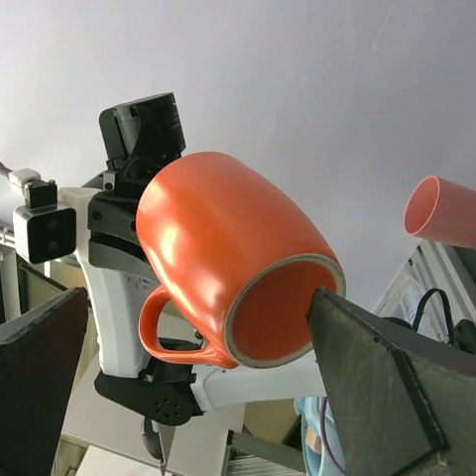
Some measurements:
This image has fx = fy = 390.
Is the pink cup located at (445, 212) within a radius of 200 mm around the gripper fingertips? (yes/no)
no
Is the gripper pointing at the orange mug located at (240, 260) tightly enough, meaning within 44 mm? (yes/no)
yes
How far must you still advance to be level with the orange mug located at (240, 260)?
8 mm from the fingertips.
